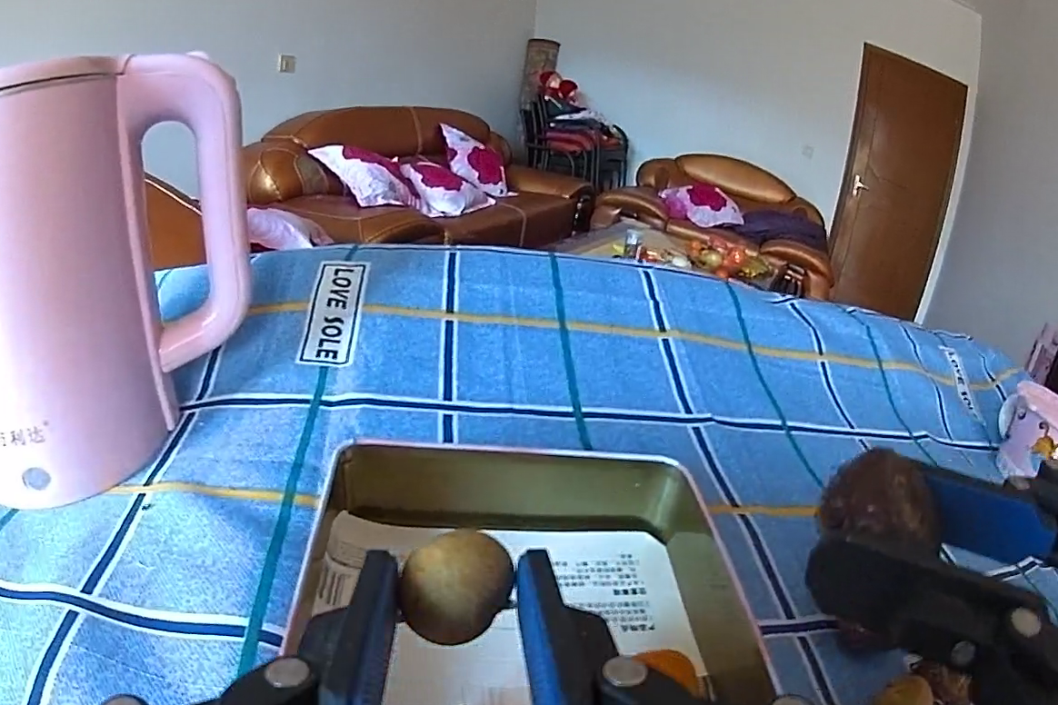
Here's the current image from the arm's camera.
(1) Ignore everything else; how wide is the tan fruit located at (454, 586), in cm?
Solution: 2.6 centimetres.
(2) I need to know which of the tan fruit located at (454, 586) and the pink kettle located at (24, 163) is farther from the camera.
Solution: The pink kettle.
